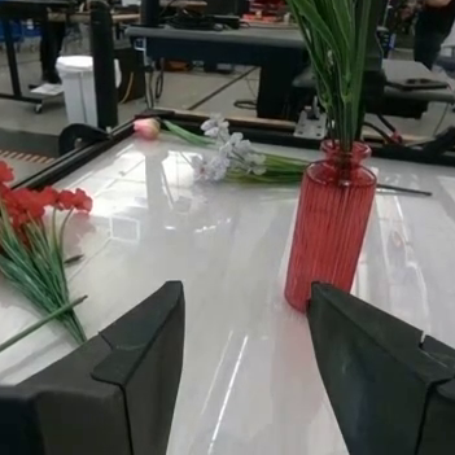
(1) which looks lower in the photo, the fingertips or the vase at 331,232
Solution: the fingertips
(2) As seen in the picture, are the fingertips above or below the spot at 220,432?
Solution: above
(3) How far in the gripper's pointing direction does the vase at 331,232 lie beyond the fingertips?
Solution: about 196 mm
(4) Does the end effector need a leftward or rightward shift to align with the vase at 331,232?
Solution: right
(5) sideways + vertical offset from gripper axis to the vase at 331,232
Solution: 78 mm to the right; 56 mm down
